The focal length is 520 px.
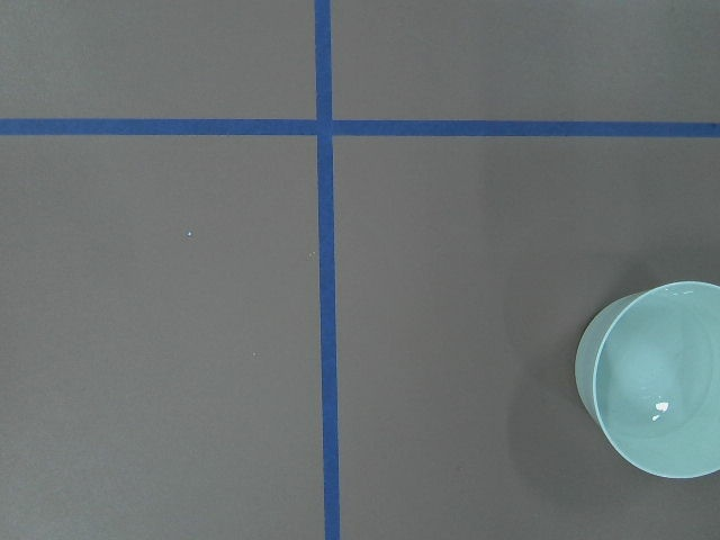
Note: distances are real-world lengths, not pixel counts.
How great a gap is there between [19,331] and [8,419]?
0.183ft

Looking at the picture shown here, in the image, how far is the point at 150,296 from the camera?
1.082 feet

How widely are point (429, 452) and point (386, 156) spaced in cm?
19.8

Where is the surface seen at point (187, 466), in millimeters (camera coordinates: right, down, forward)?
(-111, 125, 335)

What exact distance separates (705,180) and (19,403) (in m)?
0.474

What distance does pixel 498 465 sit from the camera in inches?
13.90

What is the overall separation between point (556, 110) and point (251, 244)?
0.722ft

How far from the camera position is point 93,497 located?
33.1cm

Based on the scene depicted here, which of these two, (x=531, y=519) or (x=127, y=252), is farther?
(x=531, y=519)

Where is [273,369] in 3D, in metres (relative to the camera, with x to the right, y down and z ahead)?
(-0.056, 0.063, 0.338)

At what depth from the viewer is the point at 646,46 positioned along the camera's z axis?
351mm

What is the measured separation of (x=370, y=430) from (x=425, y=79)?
23.3 centimetres

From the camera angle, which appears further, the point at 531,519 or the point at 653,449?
the point at 531,519

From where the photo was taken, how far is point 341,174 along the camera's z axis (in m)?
0.337

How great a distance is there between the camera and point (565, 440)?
0.357m

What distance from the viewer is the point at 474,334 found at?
13.72 inches

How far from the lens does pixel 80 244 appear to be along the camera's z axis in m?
0.325

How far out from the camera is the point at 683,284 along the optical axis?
308mm

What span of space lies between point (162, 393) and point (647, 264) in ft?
1.095

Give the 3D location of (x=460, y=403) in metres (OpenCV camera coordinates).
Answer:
(0.067, 0.088, 0.349)

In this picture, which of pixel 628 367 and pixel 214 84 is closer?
pixel 214 84
